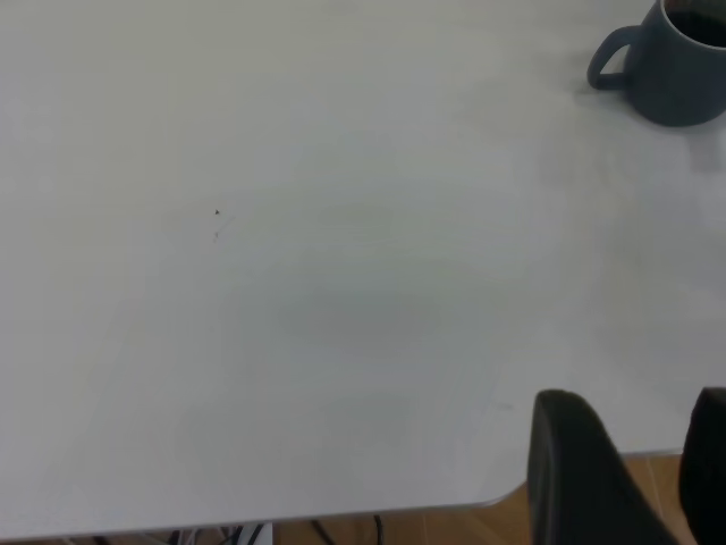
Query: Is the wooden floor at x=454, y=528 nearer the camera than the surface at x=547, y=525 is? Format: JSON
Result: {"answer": false}
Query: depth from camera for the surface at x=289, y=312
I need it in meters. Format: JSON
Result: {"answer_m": 0.509}
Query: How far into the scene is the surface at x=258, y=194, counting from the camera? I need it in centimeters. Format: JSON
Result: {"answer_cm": 55.1}
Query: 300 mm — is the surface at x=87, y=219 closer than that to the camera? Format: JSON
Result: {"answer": false}
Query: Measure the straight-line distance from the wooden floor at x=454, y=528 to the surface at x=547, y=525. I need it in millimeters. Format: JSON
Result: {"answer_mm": 1266}
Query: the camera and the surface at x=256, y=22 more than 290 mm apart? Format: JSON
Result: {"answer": true}
